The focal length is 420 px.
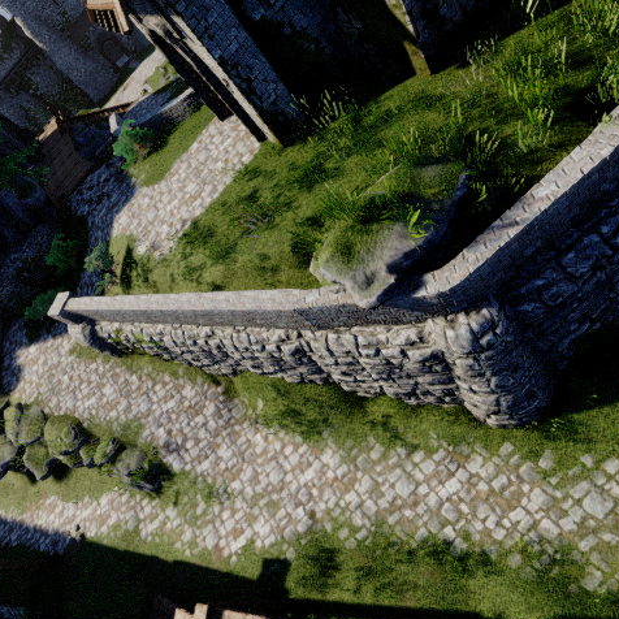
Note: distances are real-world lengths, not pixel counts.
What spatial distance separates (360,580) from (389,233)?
26.5 feet

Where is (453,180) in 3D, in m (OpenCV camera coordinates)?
(2.55, -2.30, 7.46)

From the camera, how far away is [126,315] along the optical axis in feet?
44.3

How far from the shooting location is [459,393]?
30.6ft

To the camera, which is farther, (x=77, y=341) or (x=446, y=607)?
(x=77, y=341)

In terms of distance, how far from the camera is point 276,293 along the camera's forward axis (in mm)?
9271

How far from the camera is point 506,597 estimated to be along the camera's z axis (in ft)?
27.1

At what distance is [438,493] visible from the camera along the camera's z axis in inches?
390

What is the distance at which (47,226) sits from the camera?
20.5 metres

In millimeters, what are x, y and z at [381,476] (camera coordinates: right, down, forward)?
(1851, 4298, 10723)

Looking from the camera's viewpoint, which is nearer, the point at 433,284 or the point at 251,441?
the point at 433,284

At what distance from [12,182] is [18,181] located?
11.2 inches

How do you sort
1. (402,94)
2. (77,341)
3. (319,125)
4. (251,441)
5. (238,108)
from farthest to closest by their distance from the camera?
(77,341) > (251,441) > (238,108) > (319,125) > (402,94)

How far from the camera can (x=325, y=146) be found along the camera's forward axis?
10.7m

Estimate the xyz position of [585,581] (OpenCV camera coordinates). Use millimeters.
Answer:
(5211, 5141, 7927)

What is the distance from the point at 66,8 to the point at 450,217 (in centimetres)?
5610

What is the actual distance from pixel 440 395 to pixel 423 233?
14.0ft

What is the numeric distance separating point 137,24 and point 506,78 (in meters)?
11.6

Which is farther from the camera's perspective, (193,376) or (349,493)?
(193,376)

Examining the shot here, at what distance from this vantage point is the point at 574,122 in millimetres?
7297

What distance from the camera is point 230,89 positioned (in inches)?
427

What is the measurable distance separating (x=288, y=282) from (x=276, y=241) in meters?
1.12

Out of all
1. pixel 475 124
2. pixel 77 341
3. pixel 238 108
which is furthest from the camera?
pixel 77 341
